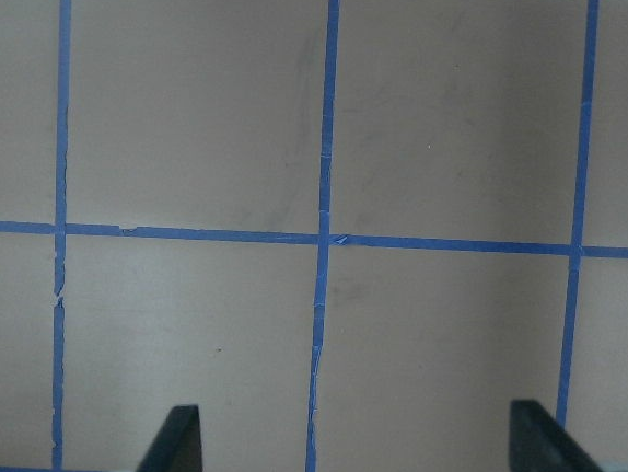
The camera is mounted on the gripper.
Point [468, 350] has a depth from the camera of 483 millimeters.
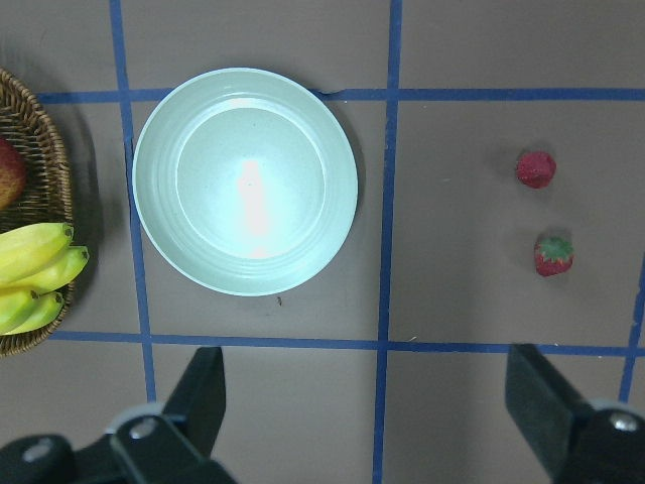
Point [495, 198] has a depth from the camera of 423 millimeters.
